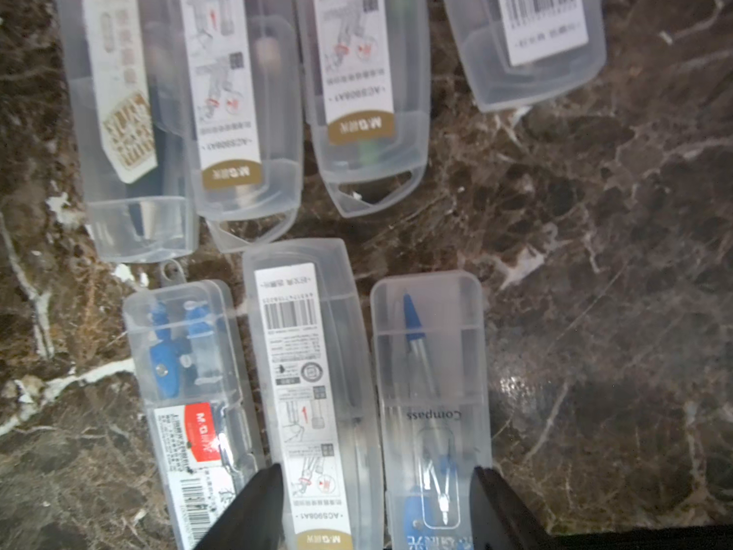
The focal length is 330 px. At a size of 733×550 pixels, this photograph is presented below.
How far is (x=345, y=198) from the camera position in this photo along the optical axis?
0.422 feet

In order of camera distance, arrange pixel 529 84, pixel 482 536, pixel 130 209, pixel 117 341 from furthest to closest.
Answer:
1. pixel 117 341
2. pixel 130 209
3. pixel 529 84
4. pixel 482 536

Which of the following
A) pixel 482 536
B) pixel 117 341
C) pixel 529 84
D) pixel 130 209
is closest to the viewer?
pixel 482 536

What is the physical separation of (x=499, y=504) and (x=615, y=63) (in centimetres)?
14.4

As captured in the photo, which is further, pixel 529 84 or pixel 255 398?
pixel 255 398

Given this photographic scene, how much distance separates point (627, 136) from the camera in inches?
4.87

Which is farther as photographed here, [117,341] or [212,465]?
[117,341]

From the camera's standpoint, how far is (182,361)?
0.14m

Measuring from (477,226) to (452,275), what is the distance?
21 millimetres

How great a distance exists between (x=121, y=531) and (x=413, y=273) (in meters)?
0.20

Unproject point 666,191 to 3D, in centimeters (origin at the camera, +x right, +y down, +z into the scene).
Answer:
(11.2, -2.9, 12.3)

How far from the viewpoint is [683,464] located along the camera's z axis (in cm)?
12.8

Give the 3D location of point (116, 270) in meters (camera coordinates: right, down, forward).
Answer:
(-0.118, -0.001, 0.161)

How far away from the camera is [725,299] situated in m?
0.12

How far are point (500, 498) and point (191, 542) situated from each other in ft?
0.47

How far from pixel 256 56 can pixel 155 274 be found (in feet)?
0.33

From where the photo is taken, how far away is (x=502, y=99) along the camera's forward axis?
0.12 metres

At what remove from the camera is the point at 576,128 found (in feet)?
0.41

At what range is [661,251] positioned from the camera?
0.12 m

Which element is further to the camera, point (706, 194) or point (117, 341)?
point (117, 341)

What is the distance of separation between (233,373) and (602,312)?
15.3cm

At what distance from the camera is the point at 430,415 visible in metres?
0.13

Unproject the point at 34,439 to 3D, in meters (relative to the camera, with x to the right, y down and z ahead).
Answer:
(-0.174, 0.081, 0.174)
